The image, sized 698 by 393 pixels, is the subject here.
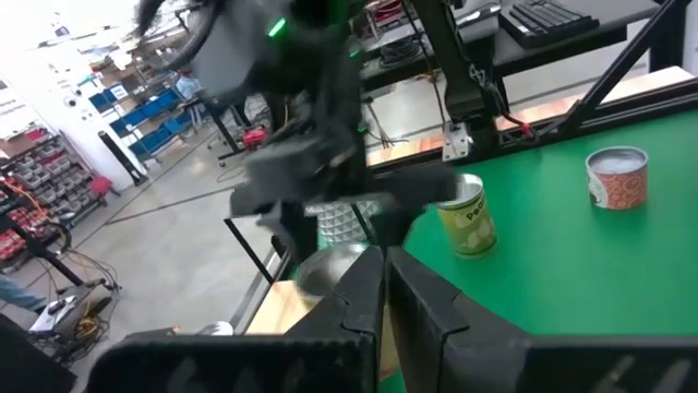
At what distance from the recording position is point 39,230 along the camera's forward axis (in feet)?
10.697

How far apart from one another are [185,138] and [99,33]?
73.74 inches

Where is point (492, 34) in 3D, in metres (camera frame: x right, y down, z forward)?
(0.389, -0.458, 0.973)

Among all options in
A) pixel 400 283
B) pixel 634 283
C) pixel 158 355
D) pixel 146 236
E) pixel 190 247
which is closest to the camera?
pixel 158 355

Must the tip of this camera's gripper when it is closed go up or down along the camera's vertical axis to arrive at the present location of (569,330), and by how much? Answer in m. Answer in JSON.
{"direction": "down", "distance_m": 0.118}

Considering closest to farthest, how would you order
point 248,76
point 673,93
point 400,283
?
point 400,283, point 248,76, point 673,93

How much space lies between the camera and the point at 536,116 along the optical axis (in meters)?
0.743

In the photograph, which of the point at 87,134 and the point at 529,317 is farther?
the point at 87,134

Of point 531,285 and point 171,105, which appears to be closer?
point 531,285

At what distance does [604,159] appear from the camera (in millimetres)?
476

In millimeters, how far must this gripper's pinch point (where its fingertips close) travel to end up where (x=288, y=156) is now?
119

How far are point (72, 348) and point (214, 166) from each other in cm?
291.5

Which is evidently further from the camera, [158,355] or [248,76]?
[248,76]

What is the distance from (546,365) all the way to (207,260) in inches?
121.07

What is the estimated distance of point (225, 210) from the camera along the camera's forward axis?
11.580ft

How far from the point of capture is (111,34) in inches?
200.61

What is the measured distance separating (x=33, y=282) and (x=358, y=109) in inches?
187.07

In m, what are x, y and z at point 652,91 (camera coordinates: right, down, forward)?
(0.539, -0.195, 0.626)

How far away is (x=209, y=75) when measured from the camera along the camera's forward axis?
0.705ft

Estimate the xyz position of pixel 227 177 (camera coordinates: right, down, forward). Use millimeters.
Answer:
(-1520, -273, 4298)

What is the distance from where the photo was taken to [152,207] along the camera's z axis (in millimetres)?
4547

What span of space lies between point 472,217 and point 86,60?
20.630ft

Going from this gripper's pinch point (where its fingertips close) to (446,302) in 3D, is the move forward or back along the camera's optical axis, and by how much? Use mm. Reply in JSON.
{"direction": "back", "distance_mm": 40}

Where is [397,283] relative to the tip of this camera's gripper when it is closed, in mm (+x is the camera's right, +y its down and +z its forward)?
(1, 1, -24)

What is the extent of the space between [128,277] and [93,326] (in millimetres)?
625

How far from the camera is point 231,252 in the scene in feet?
9.114

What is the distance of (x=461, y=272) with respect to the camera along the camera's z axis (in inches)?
19.34
